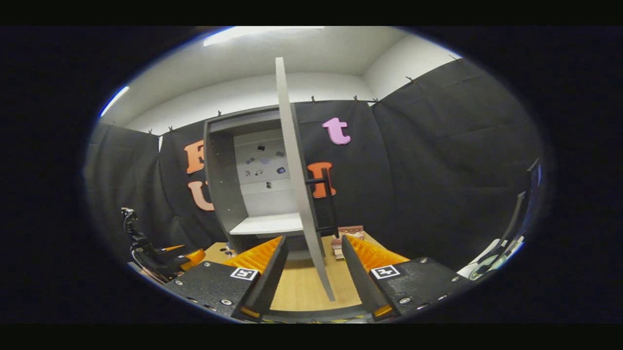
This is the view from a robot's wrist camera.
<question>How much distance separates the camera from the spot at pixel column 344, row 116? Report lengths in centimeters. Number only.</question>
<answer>106.9</answer>
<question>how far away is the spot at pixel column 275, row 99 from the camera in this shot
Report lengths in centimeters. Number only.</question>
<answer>101.4</answer>
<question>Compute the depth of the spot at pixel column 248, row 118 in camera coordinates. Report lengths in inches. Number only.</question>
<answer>22.0</answer>
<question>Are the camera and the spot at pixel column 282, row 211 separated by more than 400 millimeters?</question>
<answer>yes</answer>
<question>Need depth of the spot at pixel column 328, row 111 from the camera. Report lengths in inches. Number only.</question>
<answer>41.6</answer>
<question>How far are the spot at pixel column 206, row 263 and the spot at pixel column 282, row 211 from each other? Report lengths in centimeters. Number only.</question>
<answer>85.9</answer>
